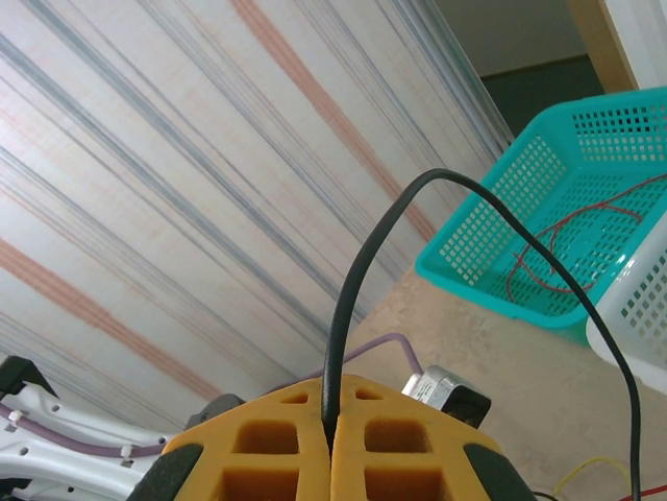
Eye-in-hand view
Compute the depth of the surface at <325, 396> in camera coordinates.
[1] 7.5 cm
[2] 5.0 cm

1

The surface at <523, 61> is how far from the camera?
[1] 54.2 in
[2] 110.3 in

2

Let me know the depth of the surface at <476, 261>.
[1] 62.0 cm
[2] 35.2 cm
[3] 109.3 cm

1

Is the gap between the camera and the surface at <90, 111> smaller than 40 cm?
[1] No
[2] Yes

1

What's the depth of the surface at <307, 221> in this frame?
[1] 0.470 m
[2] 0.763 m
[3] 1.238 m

2

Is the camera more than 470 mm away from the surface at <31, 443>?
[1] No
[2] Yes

1

